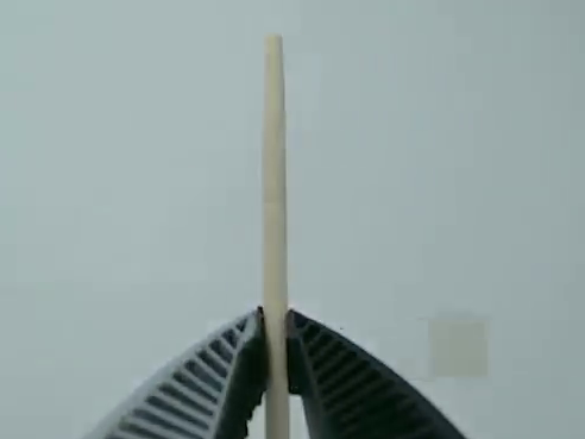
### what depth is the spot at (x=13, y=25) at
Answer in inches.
19.8

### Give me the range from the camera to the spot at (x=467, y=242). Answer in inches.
19.9

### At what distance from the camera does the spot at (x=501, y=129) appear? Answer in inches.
20.7

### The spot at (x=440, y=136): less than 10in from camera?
Nope.

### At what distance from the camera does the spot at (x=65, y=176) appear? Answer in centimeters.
48.0

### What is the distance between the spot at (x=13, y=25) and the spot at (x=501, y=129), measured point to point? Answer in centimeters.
46.8

